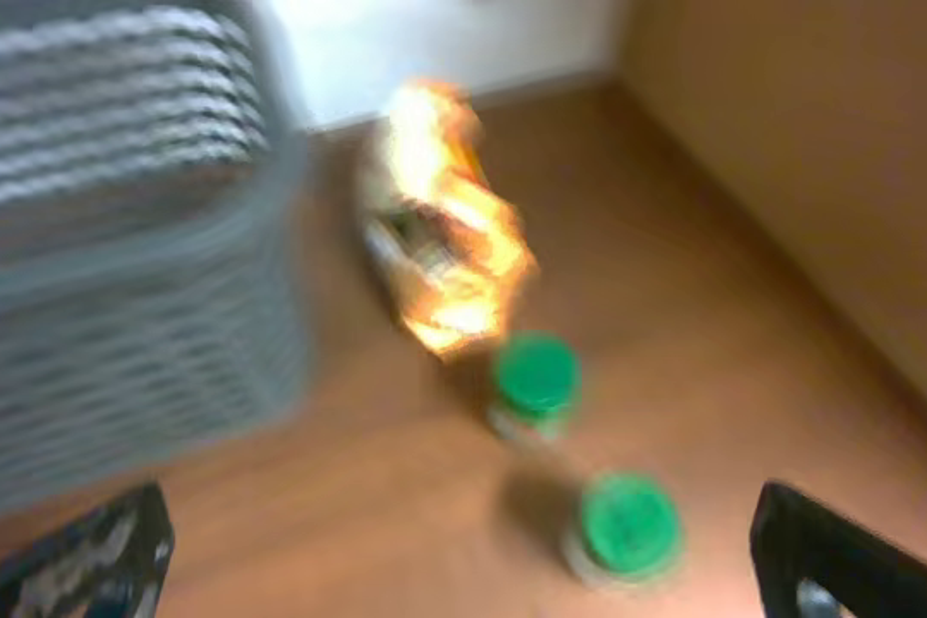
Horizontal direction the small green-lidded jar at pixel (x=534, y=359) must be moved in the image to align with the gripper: left.
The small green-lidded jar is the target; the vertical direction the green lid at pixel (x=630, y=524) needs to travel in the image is up.
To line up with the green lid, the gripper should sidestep right.
